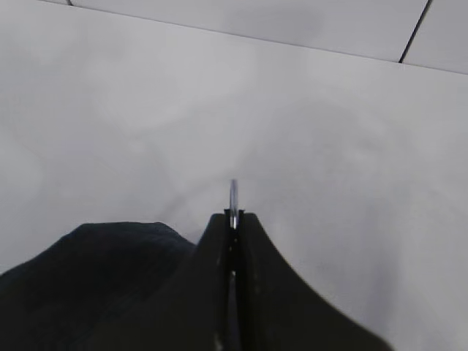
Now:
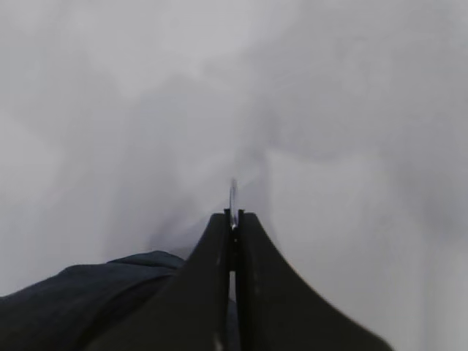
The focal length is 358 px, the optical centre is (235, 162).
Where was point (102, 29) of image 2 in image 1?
[128, 76]
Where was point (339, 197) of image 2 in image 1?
[287, 247]
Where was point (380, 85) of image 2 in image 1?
[325, 181]
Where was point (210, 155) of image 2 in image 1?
[199, 196]
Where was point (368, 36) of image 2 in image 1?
[323, 149]
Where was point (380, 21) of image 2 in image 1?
[332, 142]
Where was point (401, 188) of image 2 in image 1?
[326, 250]
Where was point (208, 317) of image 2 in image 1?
on the gripper
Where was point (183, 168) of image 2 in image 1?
[175, 200]
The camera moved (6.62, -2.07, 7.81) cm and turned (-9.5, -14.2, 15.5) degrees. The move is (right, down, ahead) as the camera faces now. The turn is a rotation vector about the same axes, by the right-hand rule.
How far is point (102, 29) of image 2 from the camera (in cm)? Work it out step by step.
Match in image 1: (128, 76)
Lens distortion: small
Without the rotation = (128, 76) rotated by (9.5, 14.2, -15.5) degrees = (189, 37)
Disparity in x = 189 − 102 = 87 px
Pixels from centre = 189 − 235 = -46 px
Depth = (focal length × move right − pixels from centre × move ahead) ÷ disparity = (358 × 6.62 − (-46) × 7.81) ÷ 87 = (2369.96 − (-359.26)) ÷ 87 = 2729.22 ÷ 87 = 31.4 cm
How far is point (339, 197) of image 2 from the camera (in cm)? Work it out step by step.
Match in image 1: (287, 247)
Lens distortion: small
Without the rotation = (287, 247) rotated by (9.5, 14.2, -15.5) degrees = (394, 160)
Disparity in x = 394 − 339 = 55 px
Pixels from centre = 394 − 235 = 159 px
Depth = (focal length × move right − pixels from centre × move ahead) ÷ disparity = (358 × 6.62 − 159 × 7.81) ÷ 55 = (2369.96 − 1241.79) ÷ 55 = 1128.17 ÷ 55 = 20.5 cm
